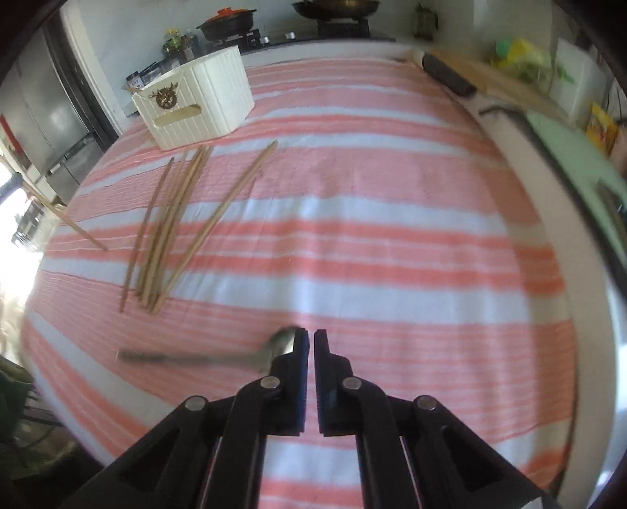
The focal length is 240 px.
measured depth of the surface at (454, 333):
14 centimetres
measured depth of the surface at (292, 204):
21 centimetres
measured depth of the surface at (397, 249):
17 centimetres
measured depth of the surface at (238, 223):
21 centimetres
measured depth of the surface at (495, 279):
15 centimetres
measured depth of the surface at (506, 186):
19 centimetres
